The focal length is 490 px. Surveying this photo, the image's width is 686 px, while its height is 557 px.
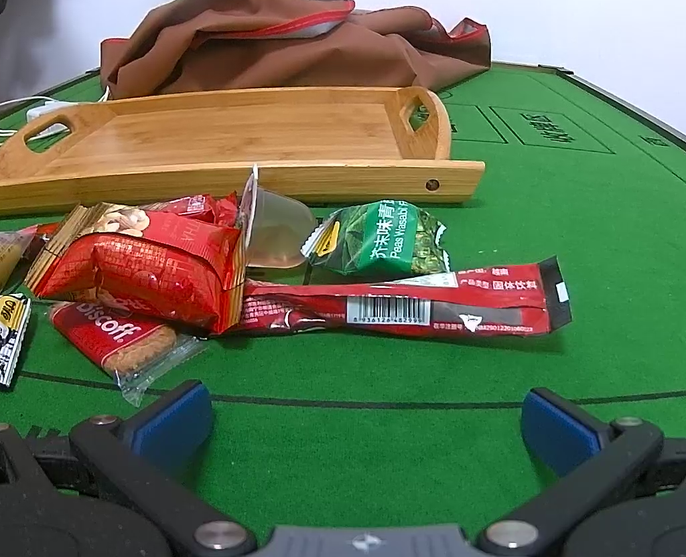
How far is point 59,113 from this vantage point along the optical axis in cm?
41.8

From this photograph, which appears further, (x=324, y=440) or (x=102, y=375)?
(x=102, y=375)

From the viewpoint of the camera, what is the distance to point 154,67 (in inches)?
19.17

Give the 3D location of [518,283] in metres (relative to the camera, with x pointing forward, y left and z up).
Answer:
(0.197, -0.072, -0.002)

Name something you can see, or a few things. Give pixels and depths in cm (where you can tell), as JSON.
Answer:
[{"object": "long red drink-mix sachet", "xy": [408, 300], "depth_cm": 19.2}, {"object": "green wasabi pea packet", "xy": [395, 244], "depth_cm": 22.4}, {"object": "tipped clear jelly cup", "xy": [275, 230]}]

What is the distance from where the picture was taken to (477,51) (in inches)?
31.43

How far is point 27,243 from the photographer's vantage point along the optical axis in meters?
0.235

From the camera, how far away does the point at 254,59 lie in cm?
50.4

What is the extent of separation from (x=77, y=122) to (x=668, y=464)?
527 mm

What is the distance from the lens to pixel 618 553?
4.7cm

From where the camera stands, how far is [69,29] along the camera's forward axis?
91.1 cm

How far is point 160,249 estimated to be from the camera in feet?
0.604

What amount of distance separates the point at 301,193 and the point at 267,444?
0.586ft

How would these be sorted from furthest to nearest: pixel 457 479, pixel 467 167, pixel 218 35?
1. pixel 218 35
2. pixel 467 167
3. pixel 457 479

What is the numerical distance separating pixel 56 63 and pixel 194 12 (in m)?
0.689

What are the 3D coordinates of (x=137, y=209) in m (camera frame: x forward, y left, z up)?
(0.198, 0.087, 0.029)

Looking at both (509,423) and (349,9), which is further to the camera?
(349,9)

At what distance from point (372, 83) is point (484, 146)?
0.157m
